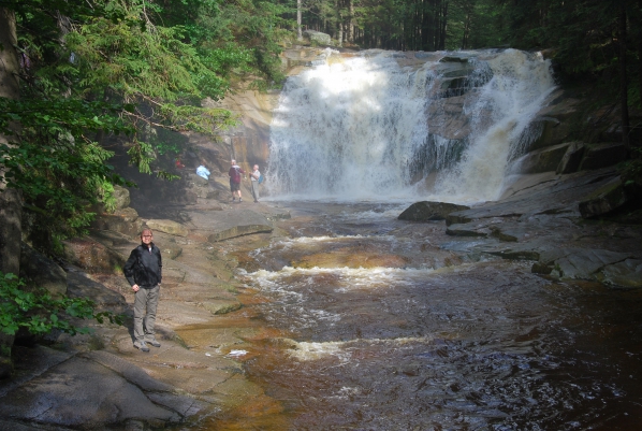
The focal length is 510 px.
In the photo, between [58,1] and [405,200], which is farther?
[405,200]

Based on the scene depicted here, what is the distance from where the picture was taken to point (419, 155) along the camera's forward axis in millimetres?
25184

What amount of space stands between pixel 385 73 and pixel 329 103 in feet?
12.2

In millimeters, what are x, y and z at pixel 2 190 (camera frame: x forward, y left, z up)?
(5105, 3193, 248)

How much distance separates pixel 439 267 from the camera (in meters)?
13.2

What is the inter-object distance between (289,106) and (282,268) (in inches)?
668

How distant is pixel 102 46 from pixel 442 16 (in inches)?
1445

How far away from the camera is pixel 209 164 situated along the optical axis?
25.6m

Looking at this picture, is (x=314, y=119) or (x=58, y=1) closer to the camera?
(x=58, y=1)

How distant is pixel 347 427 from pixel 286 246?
9.79 m

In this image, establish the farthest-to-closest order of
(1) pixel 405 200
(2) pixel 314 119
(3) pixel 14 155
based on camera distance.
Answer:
(2) pixel 314 119
(1) pixel 405 200
(3) pixel 14 155

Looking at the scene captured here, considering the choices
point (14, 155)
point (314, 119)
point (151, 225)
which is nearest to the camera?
point (14, 155)

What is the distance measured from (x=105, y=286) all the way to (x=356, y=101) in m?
21.0

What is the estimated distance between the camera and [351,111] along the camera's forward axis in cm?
2778

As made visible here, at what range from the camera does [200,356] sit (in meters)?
7.32

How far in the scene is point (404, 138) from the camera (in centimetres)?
2589

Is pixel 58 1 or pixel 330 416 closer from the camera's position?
pixel 58 1

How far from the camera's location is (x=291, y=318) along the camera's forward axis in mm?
9862

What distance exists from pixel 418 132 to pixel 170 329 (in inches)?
774

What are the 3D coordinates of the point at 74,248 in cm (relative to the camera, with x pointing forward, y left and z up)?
(1013, 490, -66)

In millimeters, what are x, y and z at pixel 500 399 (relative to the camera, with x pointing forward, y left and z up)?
(6397, -2260, -2307)

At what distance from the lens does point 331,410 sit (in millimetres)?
6206

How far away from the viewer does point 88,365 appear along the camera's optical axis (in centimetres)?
575
